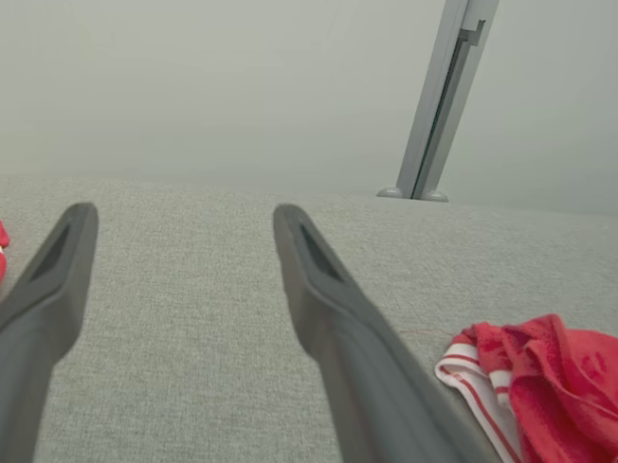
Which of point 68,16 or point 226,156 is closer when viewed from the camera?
point 68,16

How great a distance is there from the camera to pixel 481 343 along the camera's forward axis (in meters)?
0.266

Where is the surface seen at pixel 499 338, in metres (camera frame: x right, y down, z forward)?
(0.092, 0.053, 0.262)

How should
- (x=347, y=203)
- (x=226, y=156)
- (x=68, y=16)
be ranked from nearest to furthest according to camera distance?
(x=347, y=203), (x=68, y=16), (x=226, y=156)

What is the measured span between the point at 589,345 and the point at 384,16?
0.525m

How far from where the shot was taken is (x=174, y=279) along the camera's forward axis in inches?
11.70

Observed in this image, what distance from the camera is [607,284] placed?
379mm

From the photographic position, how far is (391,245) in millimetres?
380

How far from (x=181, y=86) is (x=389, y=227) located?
16.01 inches

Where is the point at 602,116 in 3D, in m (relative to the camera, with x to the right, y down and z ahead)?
(0.421, -0.170, 0.760)

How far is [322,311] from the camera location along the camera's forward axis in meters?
0.084

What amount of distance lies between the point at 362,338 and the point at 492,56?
0.710 metres

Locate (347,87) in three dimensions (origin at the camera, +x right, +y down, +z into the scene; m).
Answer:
(0.056, -0.209, 0.687)

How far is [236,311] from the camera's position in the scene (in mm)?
283

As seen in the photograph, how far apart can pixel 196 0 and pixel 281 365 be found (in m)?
0.531

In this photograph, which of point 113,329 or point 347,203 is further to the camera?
point 347,203

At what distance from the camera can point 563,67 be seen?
71.3 centimetres

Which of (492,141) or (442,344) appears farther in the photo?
(492,141)

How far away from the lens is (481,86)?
71.3cm

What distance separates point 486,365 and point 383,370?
0.671 feet

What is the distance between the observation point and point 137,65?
0.626m

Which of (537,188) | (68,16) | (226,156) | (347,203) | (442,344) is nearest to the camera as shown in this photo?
(442,344)

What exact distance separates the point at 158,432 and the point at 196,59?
55.2cm
